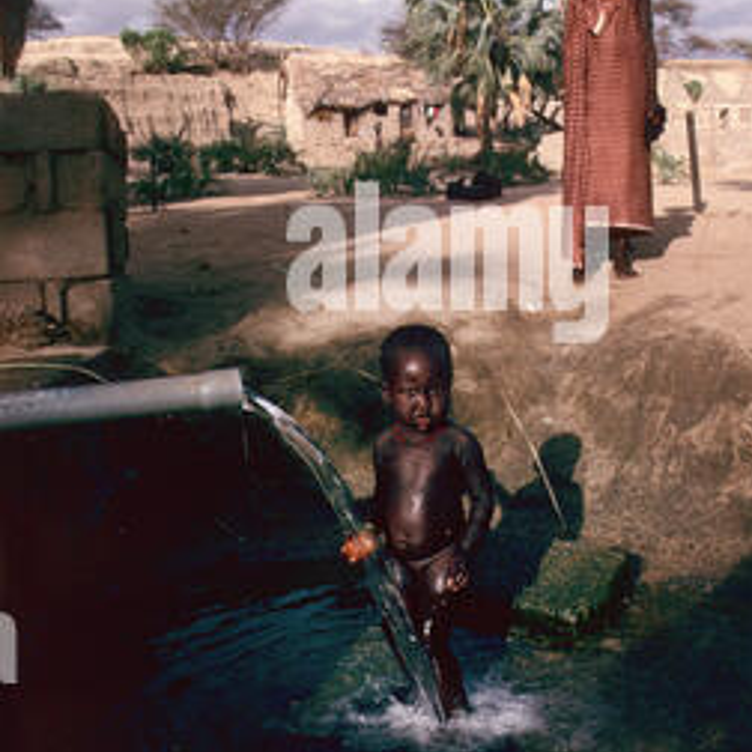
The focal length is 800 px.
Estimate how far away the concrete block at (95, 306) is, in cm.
402.7
